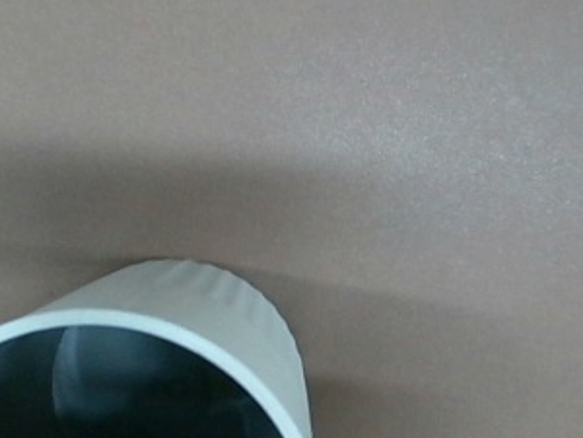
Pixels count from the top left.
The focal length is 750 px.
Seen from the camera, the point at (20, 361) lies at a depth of twenty-one centimetres.
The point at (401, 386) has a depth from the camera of twenty-two centimetres.
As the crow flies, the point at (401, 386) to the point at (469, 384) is two centimetres.
